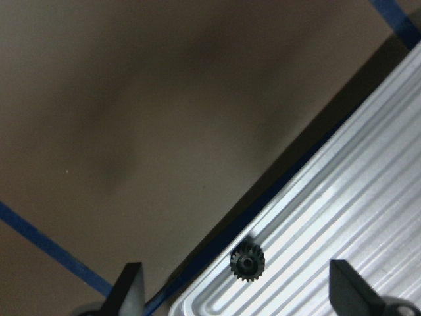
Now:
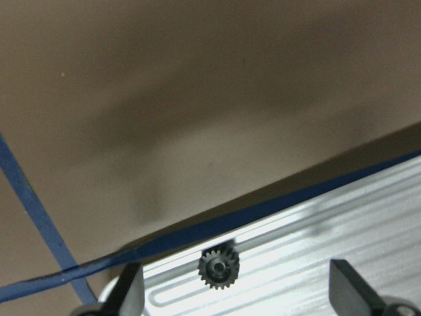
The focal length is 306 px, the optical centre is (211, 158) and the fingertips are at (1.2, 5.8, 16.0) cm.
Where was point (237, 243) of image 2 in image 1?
[254, 237]
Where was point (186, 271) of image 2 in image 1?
[226, 276]
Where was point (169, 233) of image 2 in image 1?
[199, 252]
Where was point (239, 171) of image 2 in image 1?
[228, 182]
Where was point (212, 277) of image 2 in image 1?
[245, 273]
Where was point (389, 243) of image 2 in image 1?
[375, 184]
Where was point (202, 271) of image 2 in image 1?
[235, 271]
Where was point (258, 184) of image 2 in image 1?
[248, 184]
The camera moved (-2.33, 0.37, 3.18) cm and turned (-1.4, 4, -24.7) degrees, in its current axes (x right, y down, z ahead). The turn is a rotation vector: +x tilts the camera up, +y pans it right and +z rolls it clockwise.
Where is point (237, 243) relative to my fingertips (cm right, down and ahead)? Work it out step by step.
Same point in image 1: (254, 237)
Lens distortion: small
With the camera's turn undone = (254, 237) rotated by (1.4, -4, 24.7) degrees = (198, 235)
Disparity in x = 198 - 237 = -39 px
Pixels from centre = 198 - 211 = -13 px
Depth = (focal length * move right - pixels from centre * move ahead) / disparity = (306 * (-2.33) - (-13) * 3.18) / (-39) = (-712.98 - (-41.34)) / (-39) = -671.64 / (-39) = 17.2 cm
Right of the camera = (x - centre x) * depth / focal length = (237 - 211) * 17.2 / 306 = 1.5 cm
Down from the camera = (y - centre y) * depth / focal length = (243 - 158) * 17.2 / 306 = 4.8 cm
From the fingertips = (right, down, depth) - fingertips = (1.5, 4.8, 17.2) - (1.2, 5.8, 16.0) = (0.3, -1.0, 1.2) cm
Would the fingertips close on that exact spot? maybe
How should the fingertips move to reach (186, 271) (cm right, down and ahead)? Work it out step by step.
Same point in image 1: (226, 276)
Lens distortion: small
With the camera's turn undone = (226, 276) rotated by (1.4, -4, 24.7) degrees = (156, 259)
Disparity in x = 156 - 186 = -30 px
Pixels from centre = 156 - 211 = -55 px
Depth = (focal length * move right - pixels from centre * move ahead) / disparity = (306 * (-2.33) - (-55) * 3.18) / (-30) = (-712.98 - (-174.9)) / (-30) = -538.08 / (-30) = 17.9 cm
Right of the camera = (x - centre x) * depth / focal length = (186 - 211) * 17.9 / 306 = -1.5 cm
Down from the camera = (y - centre y) * depth / focal length = (271 - 158) * 17.9 / 306 = 6.6 cm
From the fingertips = (right, down, depth) - fingertips = (-1.5, 6.6, 17.9) - (1.2, 5.8, 16.0) = (-2.7, 0.8, 1.9) cm
Would the fingertips close on that exact spot? no
